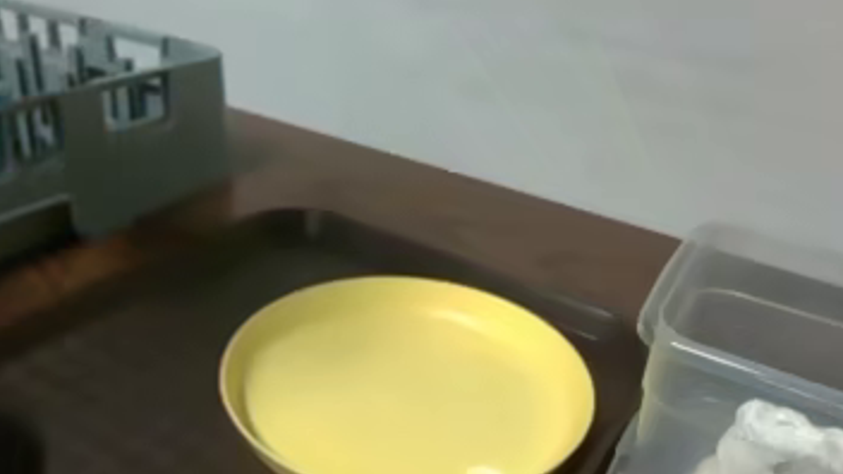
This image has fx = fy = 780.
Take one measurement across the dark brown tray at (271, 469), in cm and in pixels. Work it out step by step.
Real span ≈ 24.5 cm
Edge pixels: (46, 469), (597, 469)
Span in pixels = 597 − 46 = 551 px
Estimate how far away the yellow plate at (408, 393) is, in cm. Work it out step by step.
Real span ≈ 18.1 cm
Edge pixels: (223, 397), (592, 397)
Span in pixels = 592 − 223 = 369 px
Distance from the camera = focal length × real span ÷ span in pixels = 780 × 18.1 ÷ 369 = 38.3 cm
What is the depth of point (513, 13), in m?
0.610
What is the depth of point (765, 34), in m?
0.524
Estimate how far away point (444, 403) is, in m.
0.396
